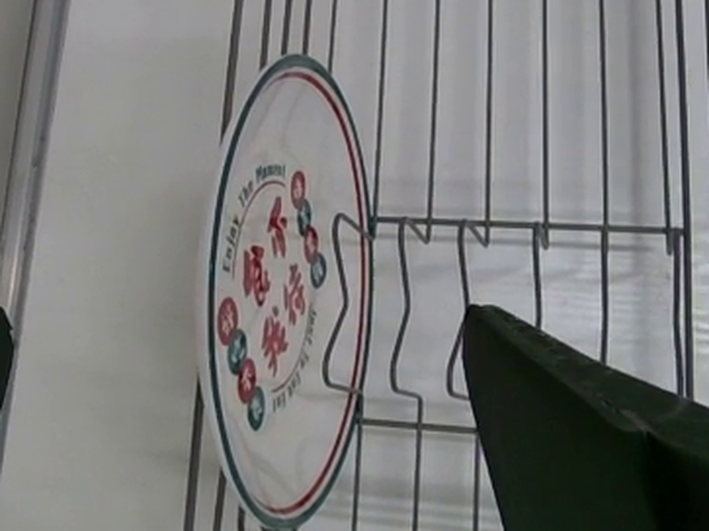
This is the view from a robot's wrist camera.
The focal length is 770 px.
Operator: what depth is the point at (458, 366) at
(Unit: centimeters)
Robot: 42.5 cm.
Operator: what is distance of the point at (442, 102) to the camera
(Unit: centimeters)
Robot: 45.7 cm.
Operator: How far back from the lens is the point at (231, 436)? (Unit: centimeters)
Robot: 26.0 cm.
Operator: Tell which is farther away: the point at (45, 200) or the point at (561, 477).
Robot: The point at (45, 200).
